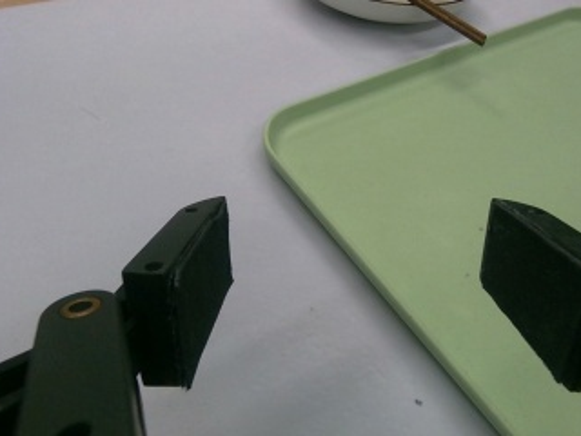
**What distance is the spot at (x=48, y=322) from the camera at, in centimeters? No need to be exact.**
Approximately 7 centimeters.

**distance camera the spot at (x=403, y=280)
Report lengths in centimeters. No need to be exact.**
Its depth is about 18 centimeters.

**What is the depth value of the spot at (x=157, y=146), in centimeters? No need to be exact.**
Maybe 24 centimeters.

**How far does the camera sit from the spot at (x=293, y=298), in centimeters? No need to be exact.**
Approximately 18 centimeters.

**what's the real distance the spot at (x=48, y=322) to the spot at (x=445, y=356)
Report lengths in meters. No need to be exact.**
Just about 0.14 meters.

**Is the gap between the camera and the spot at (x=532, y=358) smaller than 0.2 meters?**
yes

